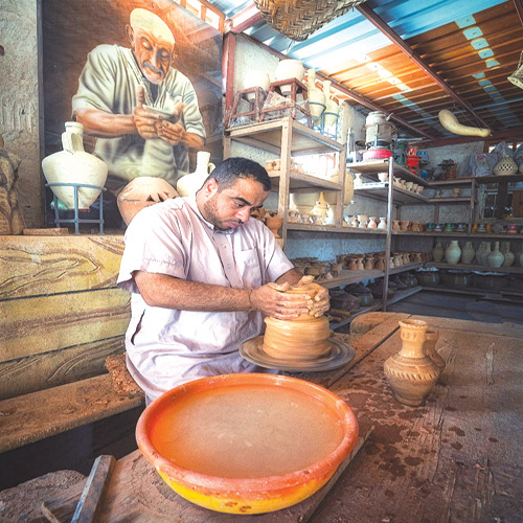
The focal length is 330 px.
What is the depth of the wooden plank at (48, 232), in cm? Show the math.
Endpoints: (23, 231), (68, 231)
Actual span ≈ 25.0 cm
Apparent span = 68 − 23 = 45 px
Depth = focal length × actual span / apparent span = 330 × 25.0 / 45 = 183.3 cm
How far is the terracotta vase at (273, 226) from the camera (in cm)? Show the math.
Endpoints: (276, 215), (276, 237)
Actual span ≈ 19.8 cm
Apparent span = 237 − 215 = 22 px
Depth = focal length × actual span / apparent span = 330 × 19.8 / 22 = 297.0 cm
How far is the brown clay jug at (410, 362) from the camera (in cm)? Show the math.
Endpoints: (399, 321), (421, 404)
Actual span ≈ 27.1 cm
Apparent span = √((421 − 399)² + (404 − 321)²) = 86 px
Depth = focal length × actual span / apparent span = 330 × 27.1 / 86 = 104.0 cm
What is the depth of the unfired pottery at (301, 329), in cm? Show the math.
Endpoints: (298, 286), (298, 361)
Actual span ≈ 30.7 cm
Apparent span = 361 − 286 = 75 px
Depth = focal length × actual span / apparent span = 330 × 30.7 / 75 = 135.1 cm
